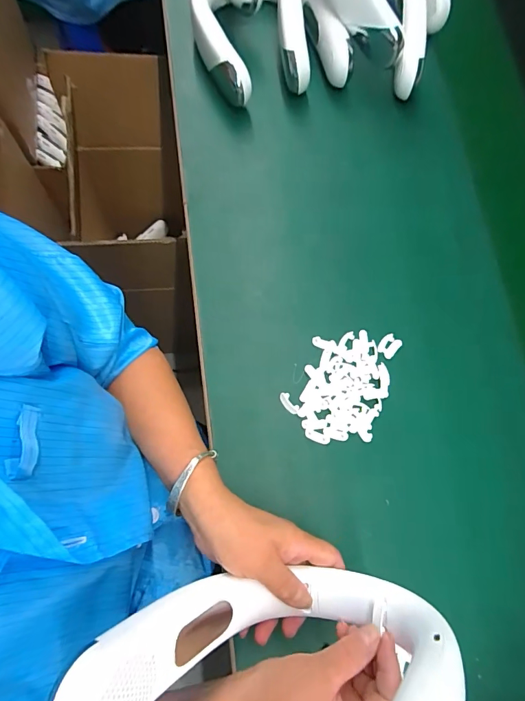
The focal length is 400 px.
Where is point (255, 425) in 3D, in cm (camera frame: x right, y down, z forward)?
(-0.6, 8.4, 42.5)

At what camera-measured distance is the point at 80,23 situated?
1156 mm

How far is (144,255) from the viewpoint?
72.3 cm

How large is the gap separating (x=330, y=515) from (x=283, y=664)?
0.152 meters

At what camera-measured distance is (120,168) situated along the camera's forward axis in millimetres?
1086

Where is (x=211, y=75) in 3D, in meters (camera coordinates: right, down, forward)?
(-0.063, -0.352, 0.581)

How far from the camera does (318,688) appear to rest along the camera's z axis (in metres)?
0.229

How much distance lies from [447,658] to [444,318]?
388mm

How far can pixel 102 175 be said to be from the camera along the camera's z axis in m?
1.111

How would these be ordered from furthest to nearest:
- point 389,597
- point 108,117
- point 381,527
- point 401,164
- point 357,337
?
point 108,117 → point 401,164 → point 357,337 → point 381,527 → point 389,597

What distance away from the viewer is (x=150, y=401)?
0.376m

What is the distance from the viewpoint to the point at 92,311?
1.181ft

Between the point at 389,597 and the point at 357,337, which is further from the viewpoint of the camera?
the point at 357,337

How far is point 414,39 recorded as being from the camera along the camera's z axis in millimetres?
563

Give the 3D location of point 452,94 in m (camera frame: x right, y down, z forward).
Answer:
(0.266, -0.347, 0.588)

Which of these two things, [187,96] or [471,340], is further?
[187,96]

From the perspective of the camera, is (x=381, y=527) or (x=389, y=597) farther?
(x=381, y=527)

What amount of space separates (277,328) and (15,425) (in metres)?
0.287

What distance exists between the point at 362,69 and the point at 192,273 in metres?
0.386

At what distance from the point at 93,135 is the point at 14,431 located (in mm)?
936

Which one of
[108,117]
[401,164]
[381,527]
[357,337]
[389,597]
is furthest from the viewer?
[108,117]

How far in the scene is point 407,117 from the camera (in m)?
0.613
